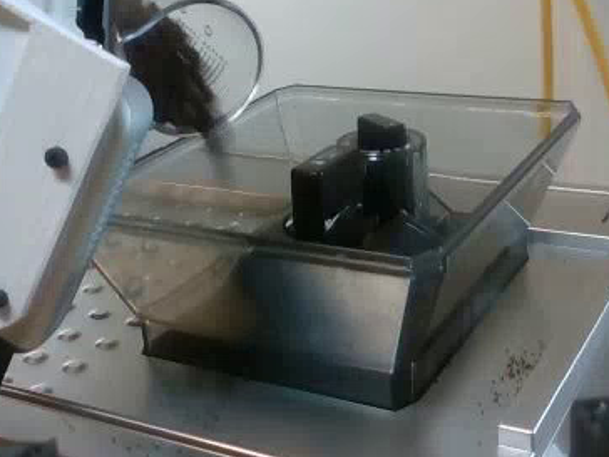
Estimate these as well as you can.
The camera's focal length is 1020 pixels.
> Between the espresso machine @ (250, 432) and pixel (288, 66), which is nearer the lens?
espresso machine @ (250, 432)
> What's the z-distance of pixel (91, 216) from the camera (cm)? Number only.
26.8
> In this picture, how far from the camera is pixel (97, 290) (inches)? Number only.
16.3
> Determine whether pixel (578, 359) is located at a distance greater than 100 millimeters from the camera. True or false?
true
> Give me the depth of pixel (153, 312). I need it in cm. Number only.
34.5
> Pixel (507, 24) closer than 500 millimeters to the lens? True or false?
false
